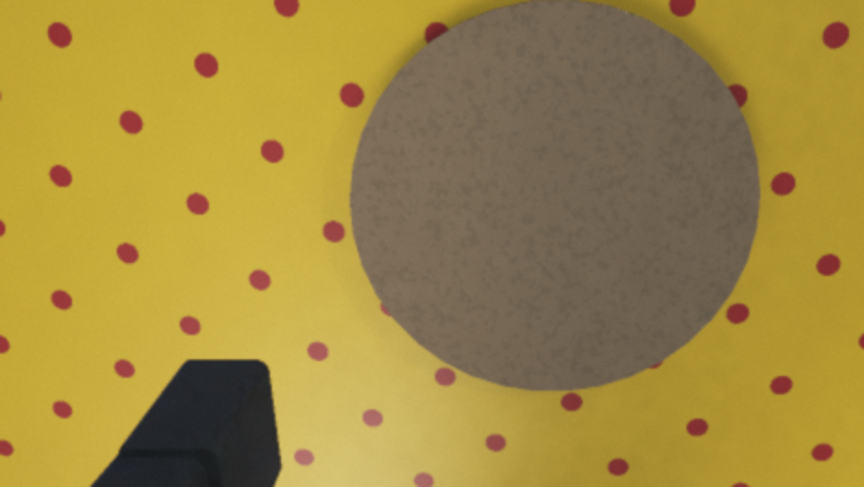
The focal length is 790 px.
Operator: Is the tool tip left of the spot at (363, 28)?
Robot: no
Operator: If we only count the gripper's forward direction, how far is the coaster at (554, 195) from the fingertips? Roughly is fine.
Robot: About 10 cm, forward only.
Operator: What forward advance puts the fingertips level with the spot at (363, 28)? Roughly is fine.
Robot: Still 10 cm.
